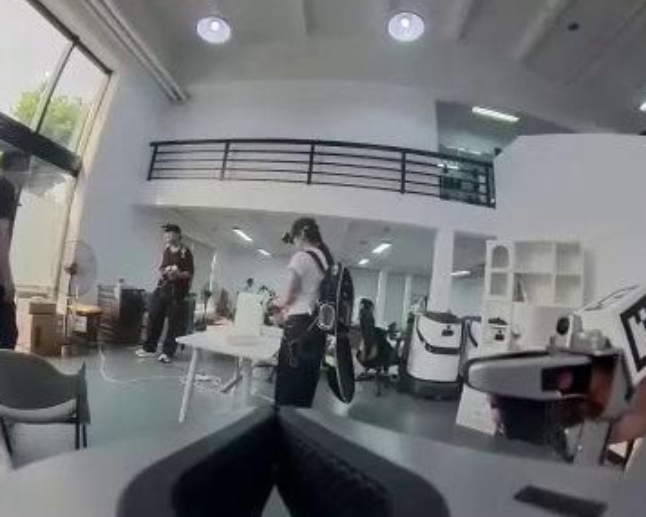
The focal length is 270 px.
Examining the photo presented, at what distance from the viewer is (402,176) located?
425.5cm

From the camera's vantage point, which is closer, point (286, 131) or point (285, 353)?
point (285, 353)

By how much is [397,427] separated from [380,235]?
123.90 inches

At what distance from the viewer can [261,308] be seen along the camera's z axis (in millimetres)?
1955

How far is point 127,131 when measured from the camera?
3620 millimetres

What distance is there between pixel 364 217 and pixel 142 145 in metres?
4.035

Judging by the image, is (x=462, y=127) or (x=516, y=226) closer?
(x=516, y=226)

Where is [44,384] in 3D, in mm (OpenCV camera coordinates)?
(-1017, 463, 630)

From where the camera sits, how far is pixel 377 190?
4.107m

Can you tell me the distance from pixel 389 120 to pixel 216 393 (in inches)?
182.31

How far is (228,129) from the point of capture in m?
4.382

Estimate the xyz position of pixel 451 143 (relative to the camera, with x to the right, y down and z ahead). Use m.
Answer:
(2.945, -2.590, 5.913)

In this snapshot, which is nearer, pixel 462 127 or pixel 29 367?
pixel 29 367

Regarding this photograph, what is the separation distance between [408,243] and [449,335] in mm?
2120

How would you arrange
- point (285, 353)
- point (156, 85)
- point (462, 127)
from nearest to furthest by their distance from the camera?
1. point (285, 353)
2. point (156, 85)
3. point (462, 127)

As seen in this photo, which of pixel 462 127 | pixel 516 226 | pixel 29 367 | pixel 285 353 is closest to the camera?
pixel 29 367

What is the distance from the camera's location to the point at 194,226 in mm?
5328

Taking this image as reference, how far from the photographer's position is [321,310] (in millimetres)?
1730

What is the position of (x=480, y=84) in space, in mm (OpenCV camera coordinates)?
(2945, -3159, 4384)

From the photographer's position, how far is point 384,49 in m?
4.354

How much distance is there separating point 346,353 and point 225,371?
1.944m

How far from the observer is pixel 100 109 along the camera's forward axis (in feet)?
10.259

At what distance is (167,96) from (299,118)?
2.773 meters
